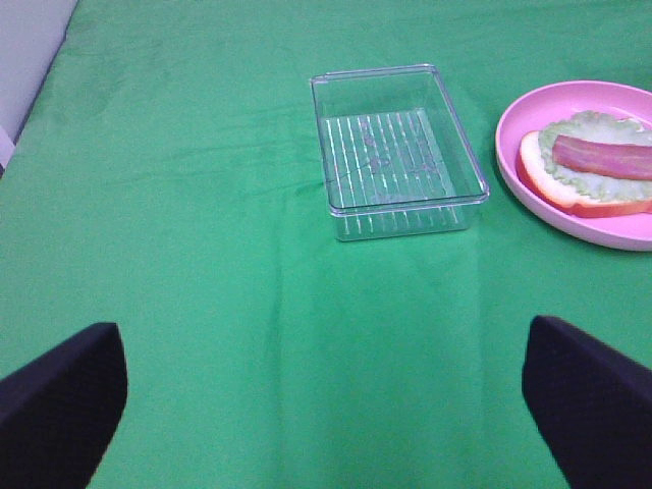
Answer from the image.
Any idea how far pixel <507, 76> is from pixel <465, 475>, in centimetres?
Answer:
44.1
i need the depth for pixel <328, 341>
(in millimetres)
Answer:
385
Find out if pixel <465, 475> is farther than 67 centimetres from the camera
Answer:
No
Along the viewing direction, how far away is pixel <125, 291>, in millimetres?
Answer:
419
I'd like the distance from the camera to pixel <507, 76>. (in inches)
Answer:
23.2
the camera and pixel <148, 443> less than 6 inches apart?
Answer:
No
